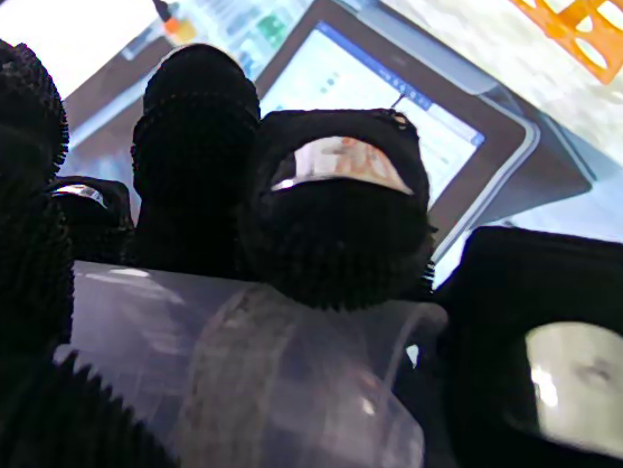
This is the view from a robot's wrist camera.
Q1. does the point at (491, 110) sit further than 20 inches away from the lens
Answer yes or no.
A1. Yes

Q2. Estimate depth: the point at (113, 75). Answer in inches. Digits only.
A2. 41.7

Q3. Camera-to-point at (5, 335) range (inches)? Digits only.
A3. 2.4

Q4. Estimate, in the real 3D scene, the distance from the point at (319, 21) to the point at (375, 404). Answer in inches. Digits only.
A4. 35.8

